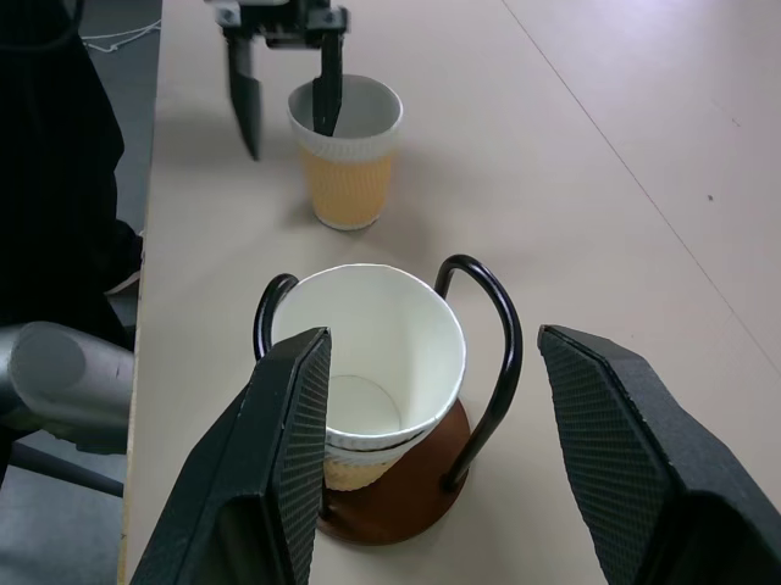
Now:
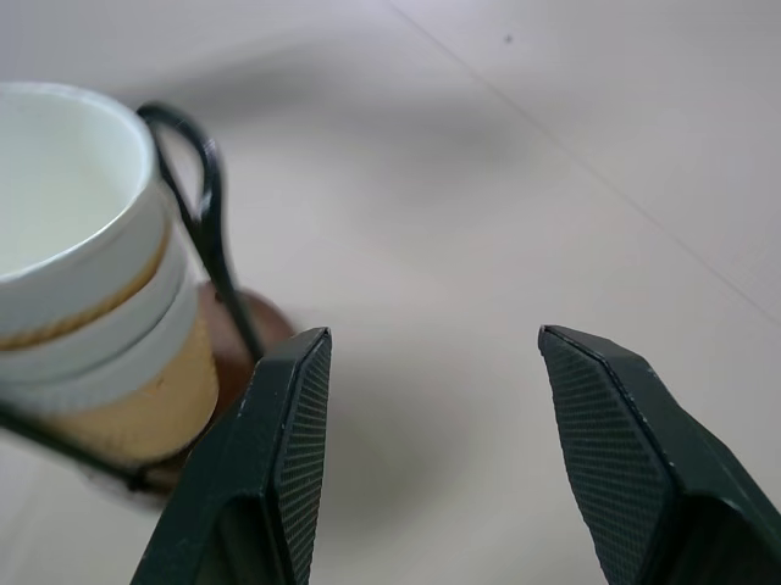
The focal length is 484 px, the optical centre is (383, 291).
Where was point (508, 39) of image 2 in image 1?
[709, 197]
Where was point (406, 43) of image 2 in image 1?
[608, 175]
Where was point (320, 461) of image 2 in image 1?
on the gripper
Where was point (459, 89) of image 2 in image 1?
[648, 234]
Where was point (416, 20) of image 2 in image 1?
[622, 154]
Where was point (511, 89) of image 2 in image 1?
[699, 247]
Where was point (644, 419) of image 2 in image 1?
on the gripper
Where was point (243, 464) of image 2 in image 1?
on the gripper
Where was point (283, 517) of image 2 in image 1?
on the gripper
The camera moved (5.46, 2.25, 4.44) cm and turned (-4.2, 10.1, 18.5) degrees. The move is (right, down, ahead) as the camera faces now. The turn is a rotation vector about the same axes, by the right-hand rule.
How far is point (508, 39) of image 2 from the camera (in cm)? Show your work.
Same point in image 1: (709, 197)
Lens distortion: small
Without the rotation = (709, 197) rotated by (4.2, -10.1, -18.5) degrees = (557, 90)
Shift in y = 90 − 39 = 51 px
Pixels from centre = 90 − 291 = -201 px
Depth = (focal length × move down − pixels from centre × move ahead) ÷ shift = (484 × 2.25 − (-201) × 4.44) ÷ 51 = (1089 − (-892.44)) ÷ 51 = 1981.44 ÷ 51 = 38.9 cm
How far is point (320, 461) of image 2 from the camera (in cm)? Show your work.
Same point in image 1: it moves with the camera, so can't triangulate
Depth ≈ 7.9 cm
